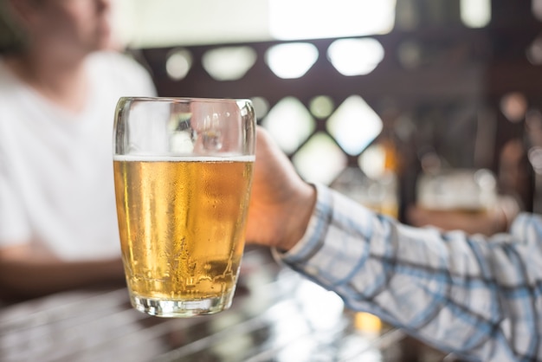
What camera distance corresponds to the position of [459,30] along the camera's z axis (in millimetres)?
2762

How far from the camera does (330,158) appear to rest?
390 centimetres

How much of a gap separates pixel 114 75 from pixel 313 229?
196 centimetres

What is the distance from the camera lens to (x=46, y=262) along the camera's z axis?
172 cm

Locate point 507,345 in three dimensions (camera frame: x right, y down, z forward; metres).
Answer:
(0.34, 0.23, 0.94)

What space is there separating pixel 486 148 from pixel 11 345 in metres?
2.43

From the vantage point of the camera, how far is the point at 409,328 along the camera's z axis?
0.94 metres

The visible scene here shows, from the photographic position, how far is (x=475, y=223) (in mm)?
1996

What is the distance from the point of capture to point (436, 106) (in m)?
2.97

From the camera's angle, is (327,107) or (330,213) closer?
(330,213)

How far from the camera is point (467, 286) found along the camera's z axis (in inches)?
37.2

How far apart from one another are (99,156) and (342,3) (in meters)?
2.04

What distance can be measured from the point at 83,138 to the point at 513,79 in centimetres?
170

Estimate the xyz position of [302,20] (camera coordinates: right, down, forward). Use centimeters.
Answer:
(19, -95, 394)

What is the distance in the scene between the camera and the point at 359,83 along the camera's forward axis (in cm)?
305

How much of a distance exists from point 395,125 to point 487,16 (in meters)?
0.58

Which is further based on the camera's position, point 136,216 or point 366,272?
point 366,272

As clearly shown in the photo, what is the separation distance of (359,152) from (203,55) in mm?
943

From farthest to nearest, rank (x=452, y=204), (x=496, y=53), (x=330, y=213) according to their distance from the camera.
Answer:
(x=496, y=53) → (x=452, y=204) → (x=330, y=213)

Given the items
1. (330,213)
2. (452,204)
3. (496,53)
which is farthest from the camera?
(496,53)

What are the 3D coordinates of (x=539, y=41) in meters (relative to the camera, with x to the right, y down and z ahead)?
(1.07, -0.56, 2.65)

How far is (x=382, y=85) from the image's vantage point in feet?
9.82

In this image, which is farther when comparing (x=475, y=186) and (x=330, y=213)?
(x=475, y=186)
